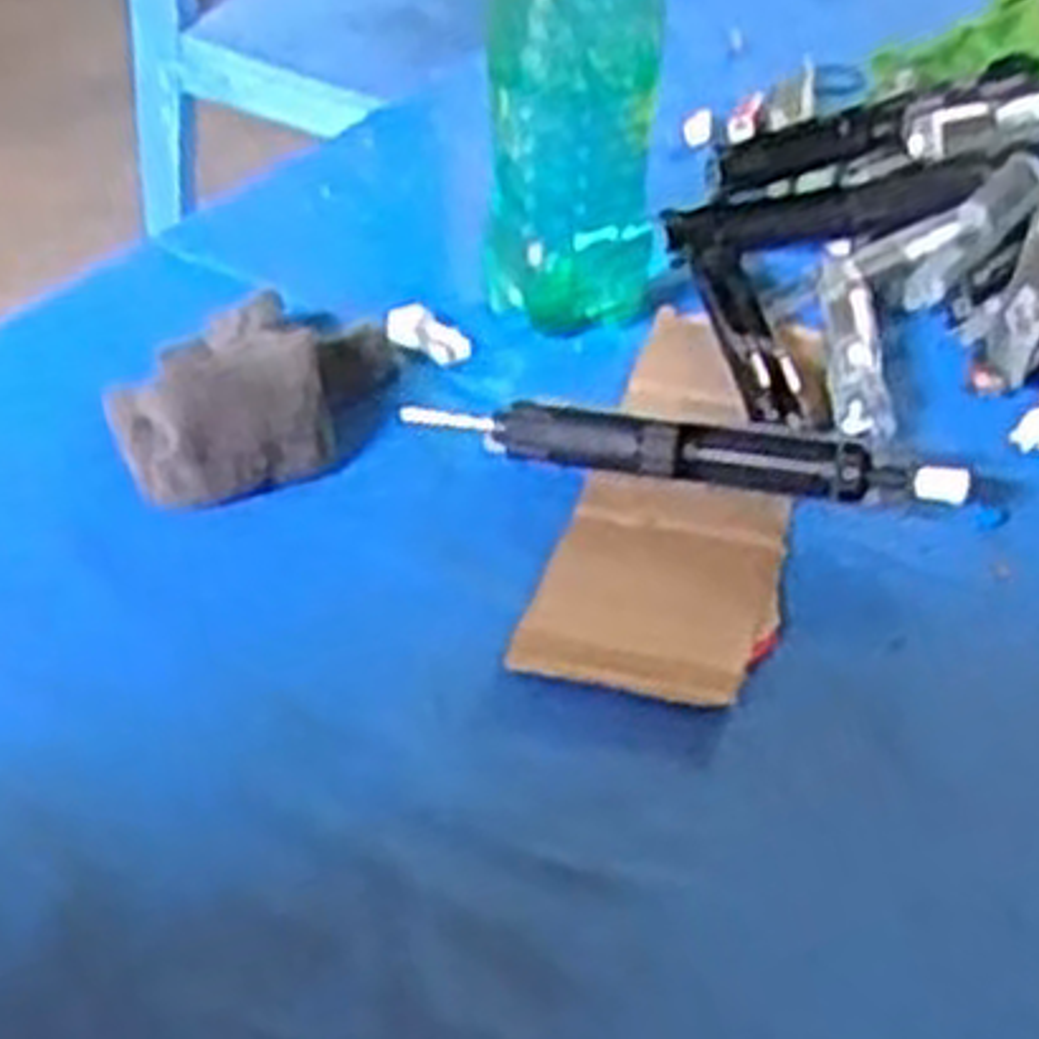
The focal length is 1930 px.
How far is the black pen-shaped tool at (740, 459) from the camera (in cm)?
63.2
